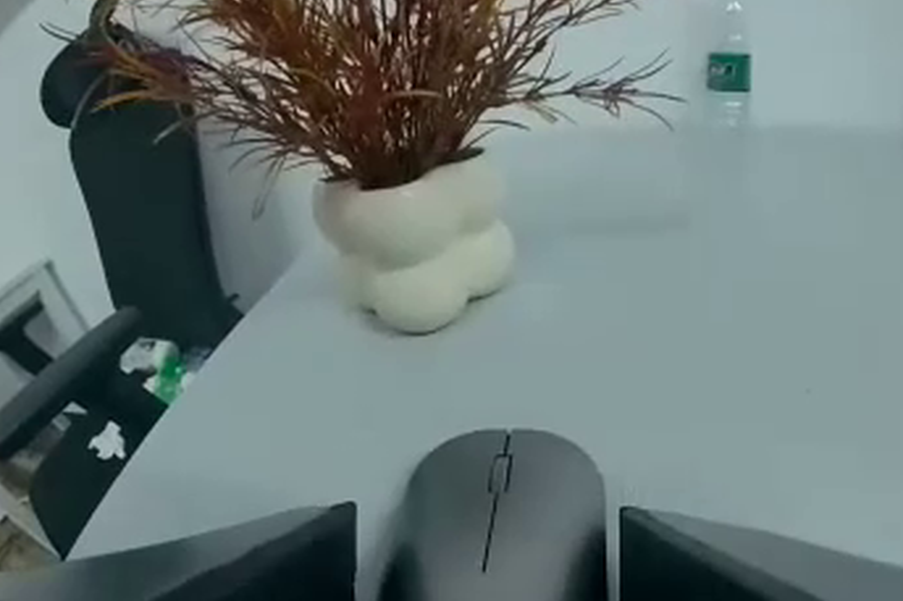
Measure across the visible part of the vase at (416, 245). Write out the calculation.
True size ~ 7.6 cm
Edge pixels: (405, 183), (432, 331)
Size in the image = sqrt((432 - 405)**2 + (331 - 183)**2) = 150 px
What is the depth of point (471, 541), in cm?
9.2
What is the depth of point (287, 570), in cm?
6.1
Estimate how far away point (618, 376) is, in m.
0.167
